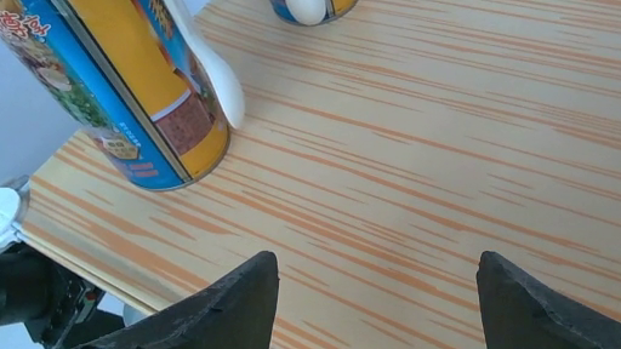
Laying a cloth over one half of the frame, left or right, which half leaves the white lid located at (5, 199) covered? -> Left
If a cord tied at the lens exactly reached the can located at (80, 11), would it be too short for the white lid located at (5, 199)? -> Yes
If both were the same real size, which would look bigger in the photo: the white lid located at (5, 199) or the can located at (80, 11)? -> The can
